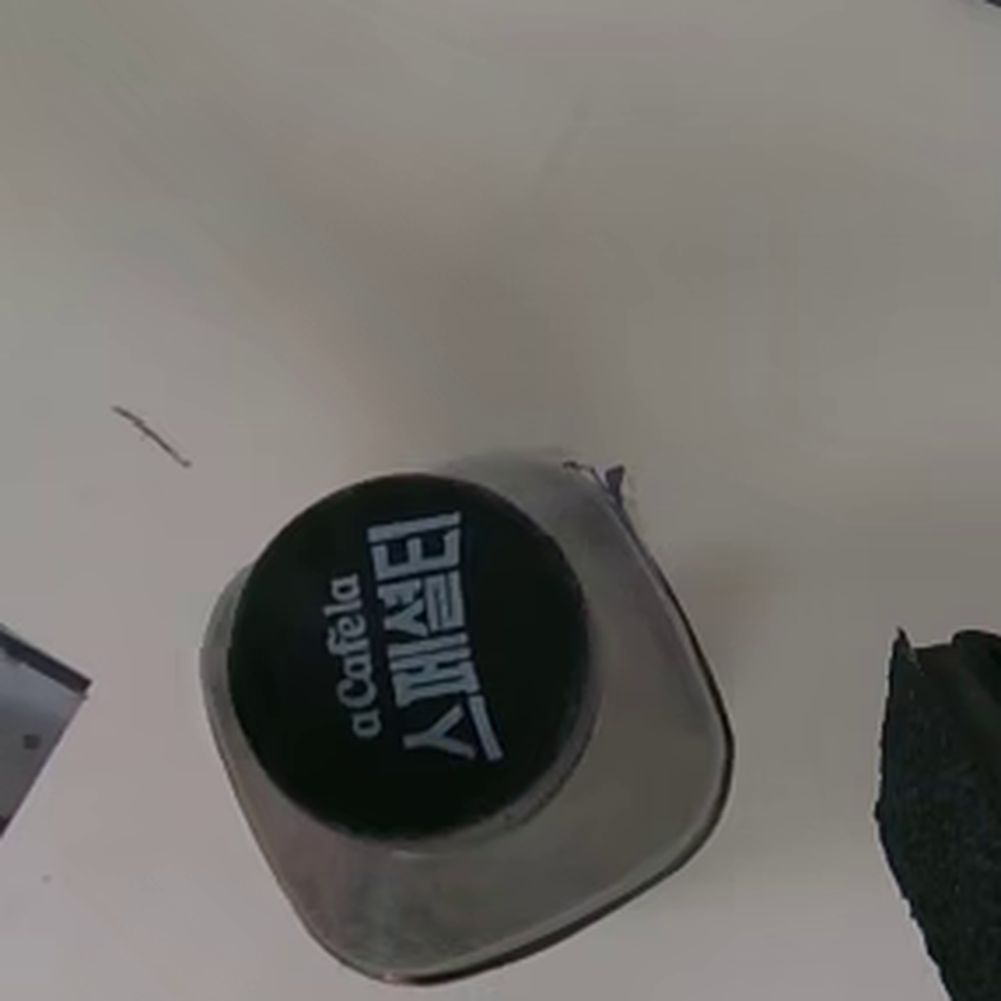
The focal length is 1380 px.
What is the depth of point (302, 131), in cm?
33.8
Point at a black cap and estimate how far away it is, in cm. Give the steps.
Location: (414, 624)
Opposite edges: (229, 658), (586, 658)
Size in the image = 586 - 229 = 357 px
Actual size ~ 3.7 cm
Depth = focal length * actual size / size in the image = 1380 * 3.7 / 357 = 14.3 cm
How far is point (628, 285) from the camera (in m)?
0.32
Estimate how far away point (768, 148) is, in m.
0.33
